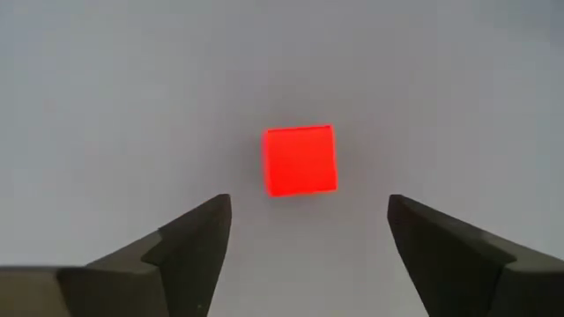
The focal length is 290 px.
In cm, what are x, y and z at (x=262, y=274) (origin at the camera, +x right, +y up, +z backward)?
(-1.2, -6.2, -15.6)

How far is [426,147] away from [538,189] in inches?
3.26

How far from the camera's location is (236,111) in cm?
15.6

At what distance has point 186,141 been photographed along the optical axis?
0.500ft

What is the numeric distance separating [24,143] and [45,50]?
4.8 cm

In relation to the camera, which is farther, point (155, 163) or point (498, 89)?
point (498, 89)

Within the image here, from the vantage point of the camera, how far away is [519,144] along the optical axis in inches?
7.11

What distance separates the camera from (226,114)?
15.5 centimetres

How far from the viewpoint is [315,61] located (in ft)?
0.535

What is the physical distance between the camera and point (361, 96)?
0.167 metres

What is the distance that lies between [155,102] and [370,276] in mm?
154

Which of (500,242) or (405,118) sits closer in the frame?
(500,242)

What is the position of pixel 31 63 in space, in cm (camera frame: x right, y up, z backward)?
(-12.8, 4.9, -14.2)

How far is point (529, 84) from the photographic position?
0.599 feet

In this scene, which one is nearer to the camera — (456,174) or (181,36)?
(181,36)

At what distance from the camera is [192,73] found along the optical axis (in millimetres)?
153

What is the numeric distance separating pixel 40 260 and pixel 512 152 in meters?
0.275

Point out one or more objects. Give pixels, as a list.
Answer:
- red cube [300,160]
